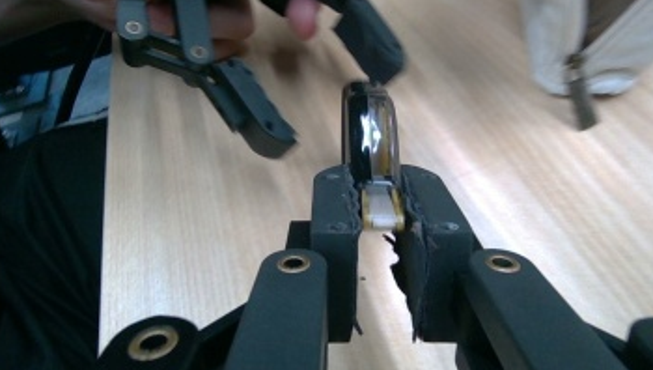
### Which lies at a shorter distance from the camera: the surface at <191, 14> or the surface at <297, 206>? Tell me briefly.
The surface at <191, 14>, it seems.

### Which lies at a shorter distance from the camera: the surface at <133, 225> or the surface at <622, 249>? Tell me briefly.
The surface at <622, 249>, it seems.

### Which lies at a shorter distance from the camera: the surface at <200, 167> or the surface at <545, 241>? Tell me briefly.
The surface at <545, 241>, it seems.

### For this image, determine the depth of the surface at <564, 55>. Tell me briefly.
It's about 169 mm away.

### How far is the surface at <200, 167> from the surface at <622, 249>? Tell me briefly.
They're about 177 mm apart.

